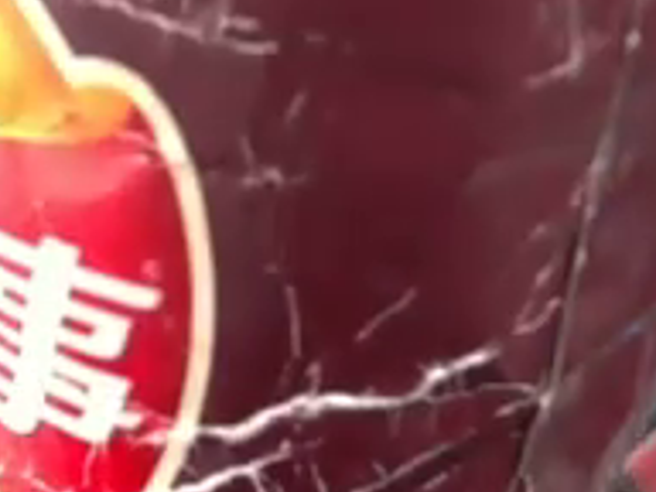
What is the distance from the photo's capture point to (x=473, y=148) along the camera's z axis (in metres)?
0.052

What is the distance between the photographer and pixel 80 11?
0.048 metres

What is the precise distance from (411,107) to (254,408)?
0.057 ft

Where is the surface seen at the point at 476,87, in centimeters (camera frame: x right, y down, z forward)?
(0.6, -0.7, 5.1)

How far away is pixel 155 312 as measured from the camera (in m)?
0.055

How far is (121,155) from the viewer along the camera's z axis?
0.051m

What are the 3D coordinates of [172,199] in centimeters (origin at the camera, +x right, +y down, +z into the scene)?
(-0.7, -0.2, 5.2)

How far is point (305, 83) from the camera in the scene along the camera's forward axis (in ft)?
0.163

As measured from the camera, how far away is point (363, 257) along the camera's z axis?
0.054 meters

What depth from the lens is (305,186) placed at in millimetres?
52

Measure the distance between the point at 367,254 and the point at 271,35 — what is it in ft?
0.038

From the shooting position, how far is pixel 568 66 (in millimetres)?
51

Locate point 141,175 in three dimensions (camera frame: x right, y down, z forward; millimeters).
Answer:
(-8, -3, 52)

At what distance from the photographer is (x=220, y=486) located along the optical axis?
2.38 inches

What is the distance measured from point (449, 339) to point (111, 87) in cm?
2.1
